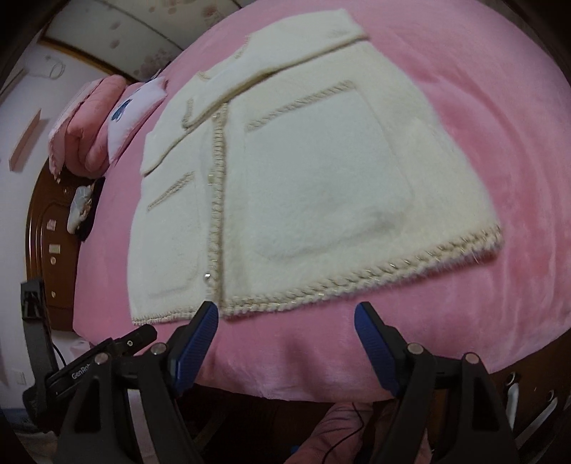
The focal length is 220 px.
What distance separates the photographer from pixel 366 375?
0.433ft

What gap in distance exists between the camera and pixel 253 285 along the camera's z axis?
0.18 metres

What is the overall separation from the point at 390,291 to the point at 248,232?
126mm

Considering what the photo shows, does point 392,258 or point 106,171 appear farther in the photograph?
point 106,171

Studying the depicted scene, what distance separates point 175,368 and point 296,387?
5.35 inches

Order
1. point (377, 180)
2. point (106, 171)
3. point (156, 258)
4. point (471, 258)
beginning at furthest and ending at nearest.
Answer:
1. point (106, 171)
2. point (156, 258)
3. point (377, 180)
4. point (471, 258)

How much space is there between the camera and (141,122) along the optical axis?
608mm

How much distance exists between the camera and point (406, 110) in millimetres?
140

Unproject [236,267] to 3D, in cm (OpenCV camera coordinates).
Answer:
(-4.3, 1.9, 18.9)

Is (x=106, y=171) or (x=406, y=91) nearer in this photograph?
(x=406, y=91)

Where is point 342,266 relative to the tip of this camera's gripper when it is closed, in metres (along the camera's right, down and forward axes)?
(0.038, -0.022, 0.018)

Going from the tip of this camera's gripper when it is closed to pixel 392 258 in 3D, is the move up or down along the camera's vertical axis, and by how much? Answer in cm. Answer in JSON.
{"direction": "up", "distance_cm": 2.8}

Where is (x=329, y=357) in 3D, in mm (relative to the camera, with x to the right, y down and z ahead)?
(33, 82, 146)

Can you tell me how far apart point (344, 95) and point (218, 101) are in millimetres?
223

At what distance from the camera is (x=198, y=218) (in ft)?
0.79

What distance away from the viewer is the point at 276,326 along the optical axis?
0.17 metres

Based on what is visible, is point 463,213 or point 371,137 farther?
point 371,137

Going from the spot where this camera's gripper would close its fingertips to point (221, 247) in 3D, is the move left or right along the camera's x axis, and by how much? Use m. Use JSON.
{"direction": "left", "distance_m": 0.064}

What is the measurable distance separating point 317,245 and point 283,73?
0.819 ft

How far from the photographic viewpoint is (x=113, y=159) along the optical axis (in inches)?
25.35

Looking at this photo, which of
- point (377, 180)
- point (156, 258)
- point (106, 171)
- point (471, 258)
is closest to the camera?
point (471, 258)

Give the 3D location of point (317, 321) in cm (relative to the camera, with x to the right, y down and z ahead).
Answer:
(2.3, 5.6, 15.5)

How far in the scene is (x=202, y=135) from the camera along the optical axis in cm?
28.5

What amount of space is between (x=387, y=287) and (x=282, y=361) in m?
0.10

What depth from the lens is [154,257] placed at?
28.5 centimetres

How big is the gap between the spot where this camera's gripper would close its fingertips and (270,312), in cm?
5.1

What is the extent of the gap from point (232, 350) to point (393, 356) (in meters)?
0.17
